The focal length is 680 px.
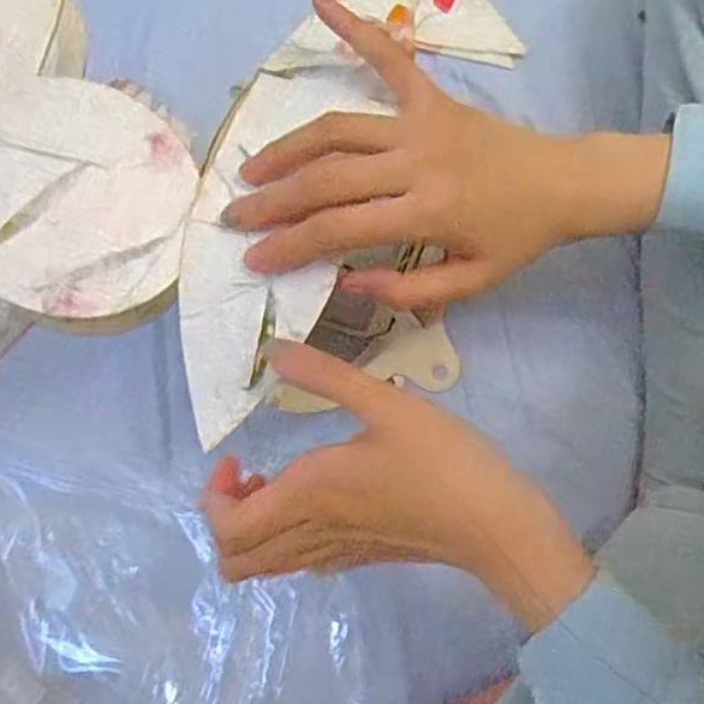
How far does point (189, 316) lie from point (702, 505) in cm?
29.9

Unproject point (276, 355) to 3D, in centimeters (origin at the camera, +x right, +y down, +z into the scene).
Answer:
(-3.1, 0.2, 30.9)

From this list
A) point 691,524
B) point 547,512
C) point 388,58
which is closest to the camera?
point 547,512

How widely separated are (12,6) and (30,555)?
0.319m

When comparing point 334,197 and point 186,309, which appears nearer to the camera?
point 334,197

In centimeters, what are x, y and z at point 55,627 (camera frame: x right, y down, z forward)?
(-18.0, 17.3, 44.9)

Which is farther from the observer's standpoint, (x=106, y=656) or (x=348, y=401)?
(x=106, y=656)

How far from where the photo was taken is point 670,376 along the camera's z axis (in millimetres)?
416

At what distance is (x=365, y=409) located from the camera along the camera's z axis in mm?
299

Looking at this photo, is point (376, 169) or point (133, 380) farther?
point (133, 380)

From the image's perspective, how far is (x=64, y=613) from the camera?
1.481ft

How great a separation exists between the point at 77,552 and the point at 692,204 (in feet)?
1.391

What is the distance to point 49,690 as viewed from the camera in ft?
1.443

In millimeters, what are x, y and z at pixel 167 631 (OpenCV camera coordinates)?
(-112, 176, 440)

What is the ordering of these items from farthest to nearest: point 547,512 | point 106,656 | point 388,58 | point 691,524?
point 106,656
point 691,524
point 388,58
point 547,512

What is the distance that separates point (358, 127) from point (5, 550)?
0.357 m

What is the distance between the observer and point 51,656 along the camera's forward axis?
0.446 metres

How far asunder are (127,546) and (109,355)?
126mm

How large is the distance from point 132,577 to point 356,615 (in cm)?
14.4

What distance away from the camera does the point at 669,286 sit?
1.332ft

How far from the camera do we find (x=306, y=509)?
0.981ft

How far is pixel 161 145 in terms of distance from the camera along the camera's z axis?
346 millimetres

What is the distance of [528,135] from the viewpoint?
334 millimetres
